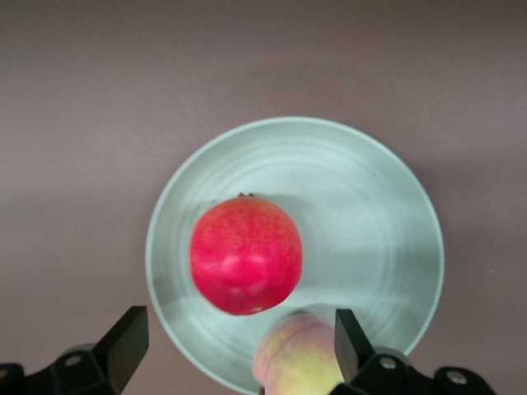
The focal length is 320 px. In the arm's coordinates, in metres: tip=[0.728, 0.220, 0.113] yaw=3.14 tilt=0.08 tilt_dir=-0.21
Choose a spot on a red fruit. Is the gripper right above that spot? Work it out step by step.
Red fruit: pixel (245, 253)
Spot straight below the gripper: (253, 286)
Error right in the image: about -0.004 m
Error up in the image: about 0.021 m
Image right, in the arm's axes = (cos(yaw), sin(yaw)) = (cos(3.14), sin(3.14)) = (-1.000, 0.002)
Image up, in the arm's axes = (-sin(yaw), cos(yaw)) = (-0.002, -1.000)
Move = error right * image right + error up * image up = -0.004 * (-1.000, 0.002) + 0.021 * (-0.002, -1.000) = (0.004, -0.021) m
New position = tip + move = (0.728, 0.220) + (0.004, -0.021) = (0.732, 0.199) m
Distance to move = sqrt(0.004^2 + (-0.021)^2) = 0.021 m
Lined up (within 0.02 m)? 0.021 >= 0.02, so no
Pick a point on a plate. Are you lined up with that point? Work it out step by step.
Plate: pixel (362, 222)
Spot straight below the gripper: (253, 286)
Error right in the image: about 0.084 m
Error up in the image: about 0.028 m
Image right, in the arm's axes = (cos(yaw), sin(yaw)) = (cos(3.14), sin(3.14)) = (-1.000, 0.002)
Image up, in the arm's axes = (-sin(yaw), cos(yaw)) = (-0.002, -1.000)
Move = error right * image right + error up * image up = 0.084 * (-1.000, 0.002) + 0.028 * (-0.002, -1.000) = (-0.084, -0.028) m
New position = tip + move = (0.728, 0.220) + (-0.084, -0.028) = (0.644, 0.192) m
Distance to move = sqrt((-0.084)^2 + (-0.028)^2) = 0.089 m
Lined up (within 0.02 m)? 0.089 >= 0.02, so no
